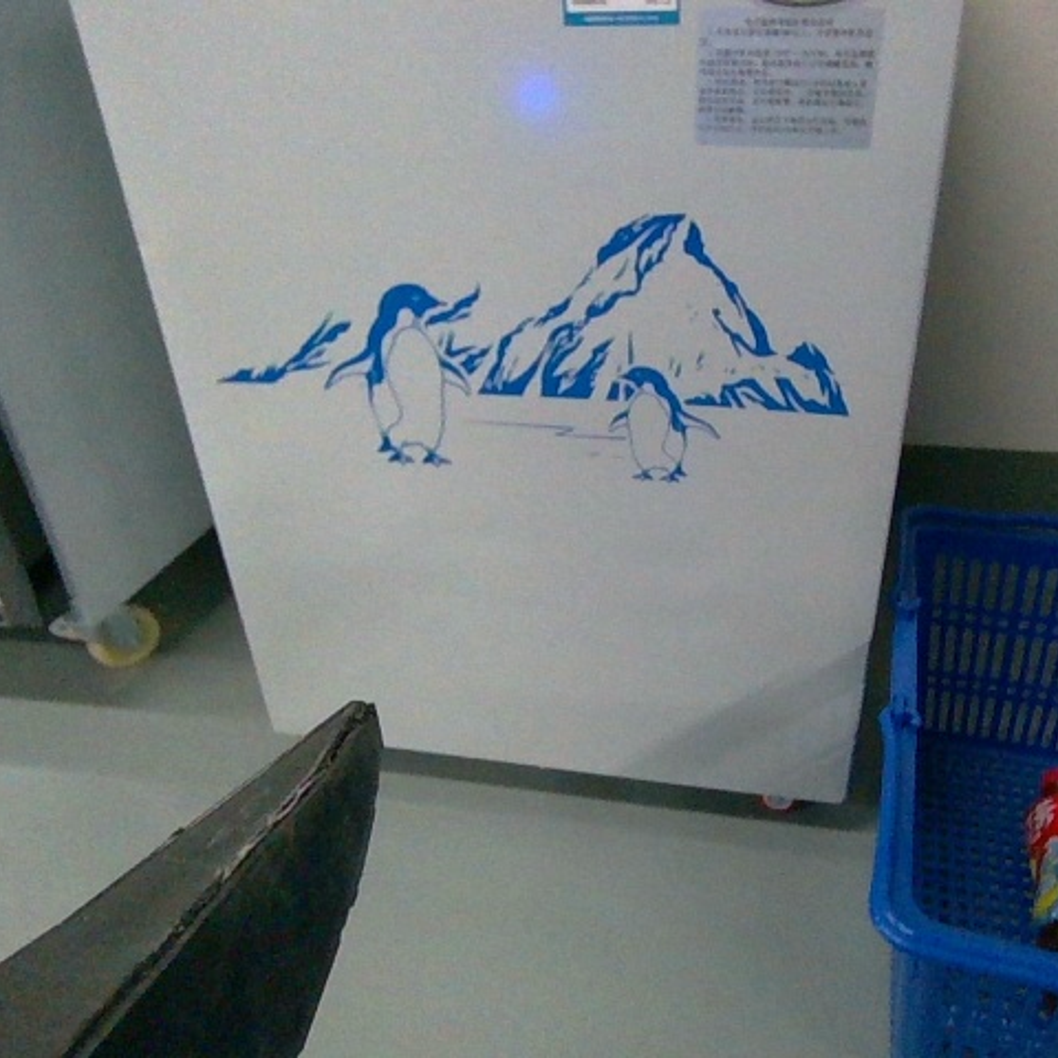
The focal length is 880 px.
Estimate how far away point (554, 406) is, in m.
0.609
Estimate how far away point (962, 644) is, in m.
0.809
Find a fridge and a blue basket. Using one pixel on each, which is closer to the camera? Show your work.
Fridge: at (536, 287), depth ≈ 56.9 cm
Blue basket: at (1037, 622), depth ≈ 78.9 cm
Comparison: 56.9 < 78.9
Answer: fridge
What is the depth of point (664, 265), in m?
0.551
